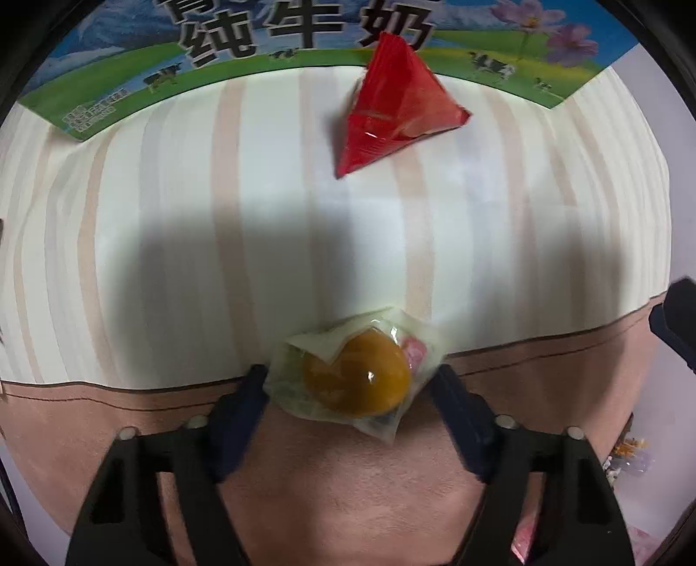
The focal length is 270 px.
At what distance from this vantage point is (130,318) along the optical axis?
8.9 cm

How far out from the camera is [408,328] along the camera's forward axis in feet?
0.332

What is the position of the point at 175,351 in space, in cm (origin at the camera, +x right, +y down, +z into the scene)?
(-7.4, 2.4, 9.4)

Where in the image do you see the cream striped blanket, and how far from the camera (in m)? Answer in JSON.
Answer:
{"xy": [174, 218], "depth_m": 0.090}

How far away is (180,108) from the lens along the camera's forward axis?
0.087 metres

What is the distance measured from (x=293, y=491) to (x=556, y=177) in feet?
0.696

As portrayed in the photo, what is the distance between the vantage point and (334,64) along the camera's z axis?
0.313 feet

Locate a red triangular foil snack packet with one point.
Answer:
(398, 109)

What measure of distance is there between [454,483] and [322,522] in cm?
7.3

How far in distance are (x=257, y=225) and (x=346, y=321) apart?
0.163 ft

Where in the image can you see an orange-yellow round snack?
(357, 377)

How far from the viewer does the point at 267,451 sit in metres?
0.101

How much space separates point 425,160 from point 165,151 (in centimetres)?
11.7

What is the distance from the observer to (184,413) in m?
0.097

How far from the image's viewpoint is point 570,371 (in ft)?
0.351

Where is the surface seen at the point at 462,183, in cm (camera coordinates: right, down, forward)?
(4.9, -4.8, 10.2)

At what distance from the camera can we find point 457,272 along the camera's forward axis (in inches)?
4.11
